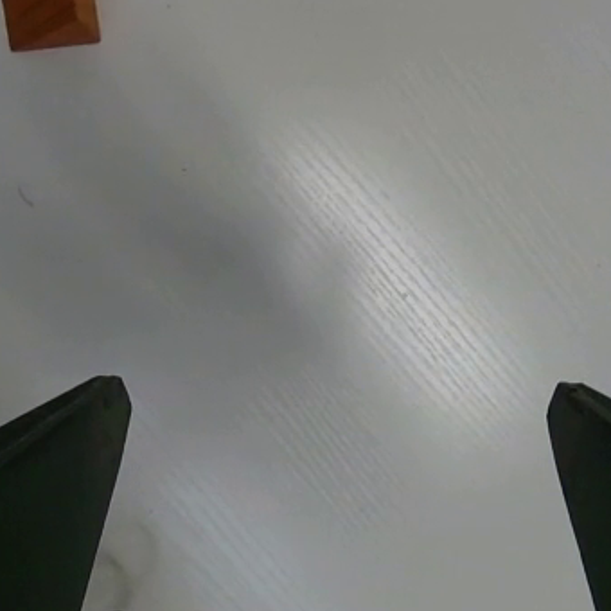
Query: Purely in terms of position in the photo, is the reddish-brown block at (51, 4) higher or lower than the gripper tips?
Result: higher
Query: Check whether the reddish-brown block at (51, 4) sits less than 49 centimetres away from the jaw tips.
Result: yes
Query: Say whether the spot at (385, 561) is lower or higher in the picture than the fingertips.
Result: lower
